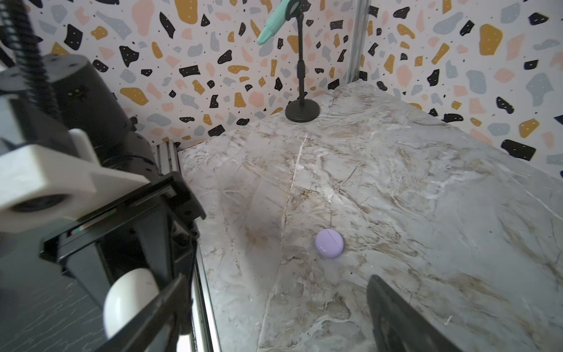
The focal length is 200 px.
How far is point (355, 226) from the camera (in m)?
0.388
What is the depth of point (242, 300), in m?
0.327
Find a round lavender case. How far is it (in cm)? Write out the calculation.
Pixel: (329, 242)
Edges: (318, 250), (341, 235)
Size in the image = √((341 − 318)² + (250 − 235)²) = 27 px
Real size ≈ 4.8 cm
Distance = focal length × real size ÷ size in the image = 200 × 4.8 ÷ 27 = 35.6 cm
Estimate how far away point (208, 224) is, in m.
0.427
